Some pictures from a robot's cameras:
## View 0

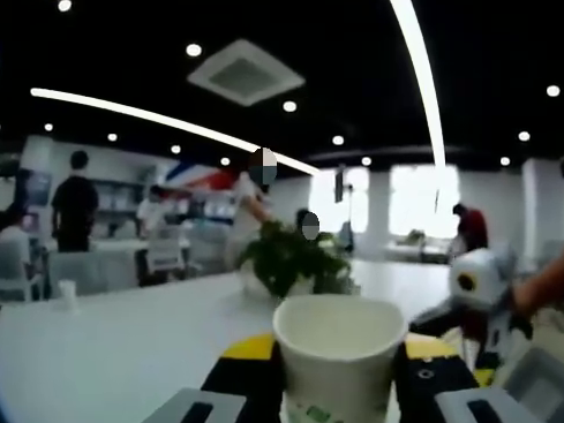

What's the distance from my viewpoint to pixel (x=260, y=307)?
approx. 2.8 feet
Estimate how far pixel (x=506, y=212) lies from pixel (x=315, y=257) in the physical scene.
approx. 18.7 feet
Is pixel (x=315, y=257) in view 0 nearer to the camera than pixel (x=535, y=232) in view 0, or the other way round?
pixel (x=315, y=257) in view 0
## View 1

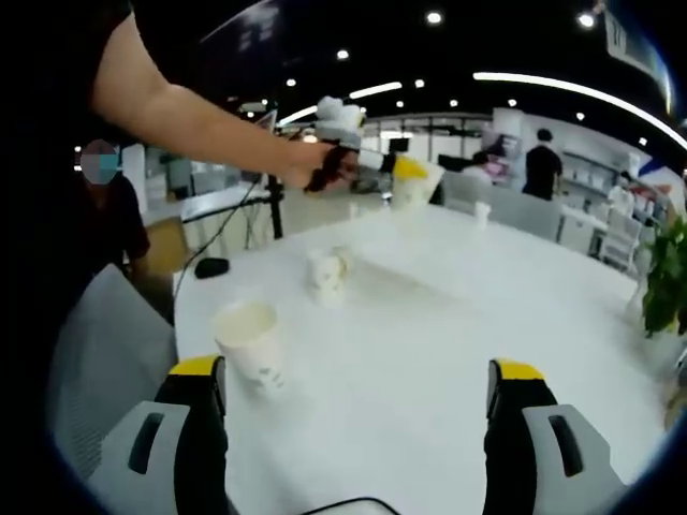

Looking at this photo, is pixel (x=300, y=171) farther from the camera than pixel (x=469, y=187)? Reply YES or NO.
NO
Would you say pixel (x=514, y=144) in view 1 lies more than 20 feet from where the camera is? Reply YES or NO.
NO
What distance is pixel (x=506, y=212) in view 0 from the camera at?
approx. 12.6 feet
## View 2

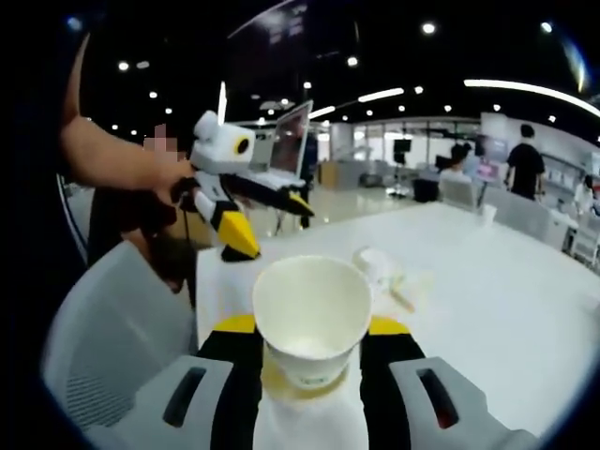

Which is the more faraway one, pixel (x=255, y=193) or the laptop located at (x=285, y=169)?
the laptop located at (x=285, y=169)
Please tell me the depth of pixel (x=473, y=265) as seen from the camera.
approx. 1.3 feet
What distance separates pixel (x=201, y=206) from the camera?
approx. 0.6 feet
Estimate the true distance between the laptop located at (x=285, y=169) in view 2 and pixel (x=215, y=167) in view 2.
approx. 1.4 feet
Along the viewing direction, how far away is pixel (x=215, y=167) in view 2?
approx. 0.7 feet
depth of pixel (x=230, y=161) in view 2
approx. 0.7 feet
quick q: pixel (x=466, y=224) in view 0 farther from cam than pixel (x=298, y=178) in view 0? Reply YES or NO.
NO
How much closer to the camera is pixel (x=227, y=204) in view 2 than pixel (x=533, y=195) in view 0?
9.3 feet
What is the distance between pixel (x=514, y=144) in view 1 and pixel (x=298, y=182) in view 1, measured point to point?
approx. 11.9 feet
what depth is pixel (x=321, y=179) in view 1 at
approx. 1.1 feet
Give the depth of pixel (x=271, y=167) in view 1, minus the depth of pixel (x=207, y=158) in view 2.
0.4 feet
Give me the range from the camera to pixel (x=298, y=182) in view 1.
approx. 1.1 feet
